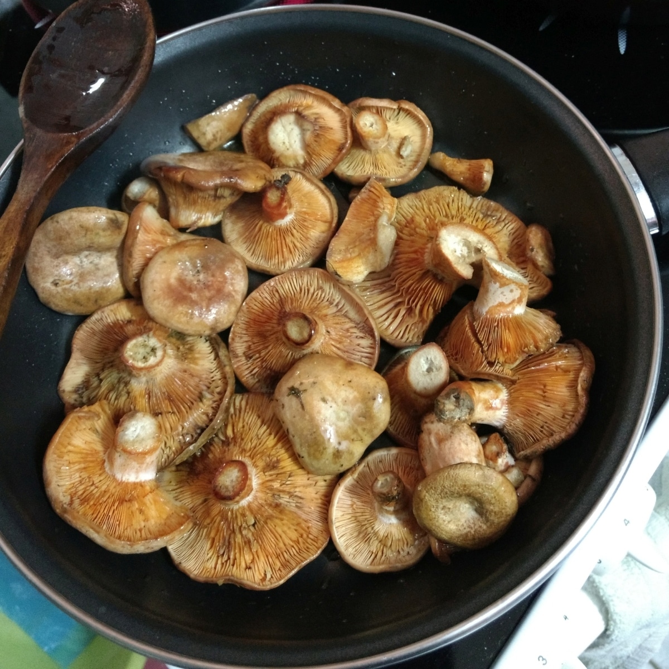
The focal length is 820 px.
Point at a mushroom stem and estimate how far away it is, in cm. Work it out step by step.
Pixel: (459, 251)
Opposite edges: (425, 263), (491, 240)
Apparent span = sqrt((491 - 425)^2 + (263 - 240)^2) = 70 px
Real span ≈ 2.8 cm
Depth = focal length * real span / apparent span = 820 * 2.8 / 70 = 32.8 cm
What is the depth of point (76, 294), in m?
0.343
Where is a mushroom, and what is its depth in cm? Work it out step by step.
Pixel: (248, 502)
Opposite edges: (246, 586), (253, 392)
Apparent span = sqrt((253 - 246)^2 + (586 - 392)^2) = 194 px
Real span ≈ 7.5 cm
Depth = focal length * real span / apparent span = 820 * 7.5 / 194 = 31.7 cm
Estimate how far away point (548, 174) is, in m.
0.347
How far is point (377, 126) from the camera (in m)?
0.357
